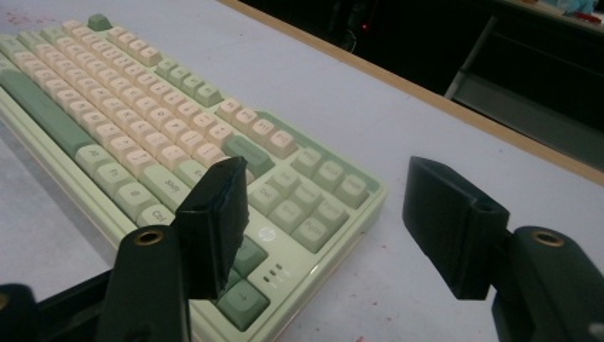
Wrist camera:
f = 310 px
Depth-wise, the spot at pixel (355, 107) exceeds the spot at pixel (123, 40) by 6.8 centimetres.
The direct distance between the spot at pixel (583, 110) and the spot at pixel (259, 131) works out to 162.6 centimetres.
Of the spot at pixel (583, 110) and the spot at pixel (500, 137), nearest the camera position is the spot at pixel (500, 137).
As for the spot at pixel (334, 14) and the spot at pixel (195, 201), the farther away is the spot at pixel (334, 14).
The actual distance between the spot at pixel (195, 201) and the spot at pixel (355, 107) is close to 32.4 centimetres.
